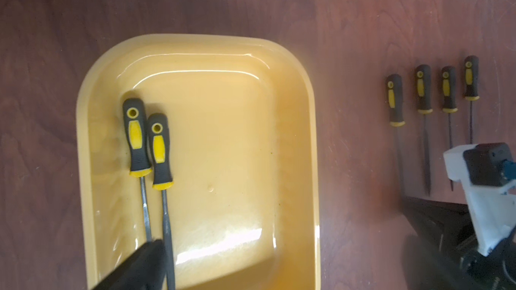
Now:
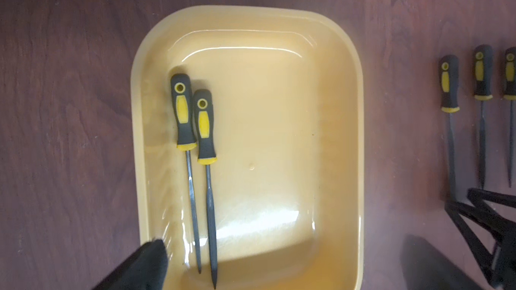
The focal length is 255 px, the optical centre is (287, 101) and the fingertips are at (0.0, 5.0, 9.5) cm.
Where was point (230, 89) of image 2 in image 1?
[186, 112]
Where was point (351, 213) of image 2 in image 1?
[308, 227]
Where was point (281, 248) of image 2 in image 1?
[242, 268]
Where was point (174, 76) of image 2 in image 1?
[126, 101]
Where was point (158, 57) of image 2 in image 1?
[109, 82]
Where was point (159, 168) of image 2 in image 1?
[110, 197]
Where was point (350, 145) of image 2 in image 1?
[305, 162]
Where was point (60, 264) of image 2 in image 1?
out of view
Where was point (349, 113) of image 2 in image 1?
[303, 132]
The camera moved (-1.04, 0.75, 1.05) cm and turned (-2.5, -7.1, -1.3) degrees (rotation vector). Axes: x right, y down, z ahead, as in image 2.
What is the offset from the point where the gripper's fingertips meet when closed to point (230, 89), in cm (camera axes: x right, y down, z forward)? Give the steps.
Match in image 1: (186, 112)
Lens distortion: small, but non-square pixels can throw off triangulation
Estimated depth ≈ 23.9 cm
Right of the camera = (x − centre x) × depth / focal length = (230 − 287) × 23.9 / 255 = -5.3 cm
Down from the camera = (y − centre y) × depth / focal length = (89 − 101) × 23.9 / 255 = -1.1 cm
From the fingertips = (right, down, depth) − fingertips = (-5.3, -1.1, 23.9) − (0.0, 5.0, 9.5) = (-5.3, -6.1, 14.4) cm
Is that point where the fingertips would close? no
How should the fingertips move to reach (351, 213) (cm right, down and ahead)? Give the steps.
Match in image 1: (308, 227)
Lens distortion: small
With the camera's turn undone = (308, 227) rotated by (2.5, 7.1, 1.3) degrees = (337, 216)
Disparity in x = 337 − 351 = -14 px
Pixels from centre = 337 − 287 = 50 px
Depth = (focal length × move right − pixels from centre × move ahead) / disparity = (255 × (-1.04) − 50 × 1.05) / (-14) = (-265.2 − 52.5) / (-14) = -317.7 / (-14) = 22.7 cm
Right of the camera ≈ 5.8 cm
Down from the camera ≈ 9.4 cm
From the fingertips = (right, down, depth) − fingertips = (5.8, 9.4, 22.7) − (0.0, 5.0, 9.5) = (5.8, 4.4, 13.2) cm
Is that point where the fingertips would close? no
